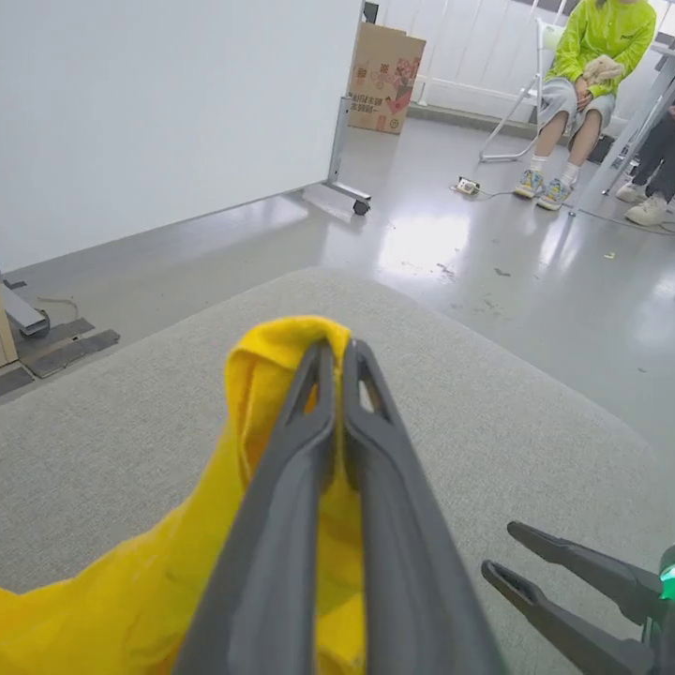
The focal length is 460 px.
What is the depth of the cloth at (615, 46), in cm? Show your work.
Actual size ≈ 40.5 cm
Edge pixels: (566, 28), (642, 57)
Apparent size = √((642 − 566)² + (57 − 28)²) = 81 px
Distance = focal length × actual size ÷ apparent size = 460 × 40.5 ÷ 81 = 230.0 cm
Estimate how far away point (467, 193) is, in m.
2.184
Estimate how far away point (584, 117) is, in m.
2.442
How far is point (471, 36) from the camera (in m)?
2.890
